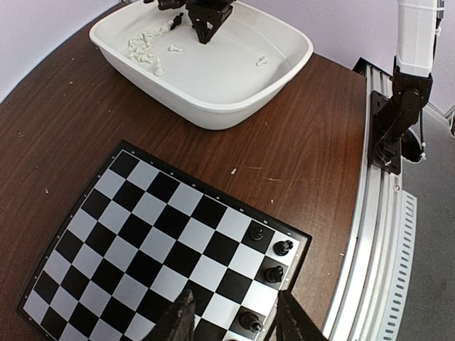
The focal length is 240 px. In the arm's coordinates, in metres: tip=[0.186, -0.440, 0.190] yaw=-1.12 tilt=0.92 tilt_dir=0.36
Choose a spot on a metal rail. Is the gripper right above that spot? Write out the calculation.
Metal rail: at (370, 234)
Spot straight below the gripper: (218, 297)
Offset right in the image ~ 0.214 m
Offset up in the image ~ 0.075 m
Image right, in the arm's axes = (cos(yaw), sin(yaw)) = (cos(-1.12), sin(-1.12)) = (0.436, -0.900)
Image up, in the arm's axes = (-sin(yaw), cos(yaw)) = (0.900, 0.436)
Move = offset right * image right + offset up * image up = 0.214 * (0.436, -0.900) + 0.075 * (0.900, 0.436) = (0.161, -0.160) m
New position = tip + move = (0.186, -0.440) + (0.161, -0.160) = (0.347, -0.600) m
Distance to move = sqrt(0.161**2 + (-0.160)**2) = 0.227 m
Lined up (within 0.02 m)? 0.227 >= 0.02, so no
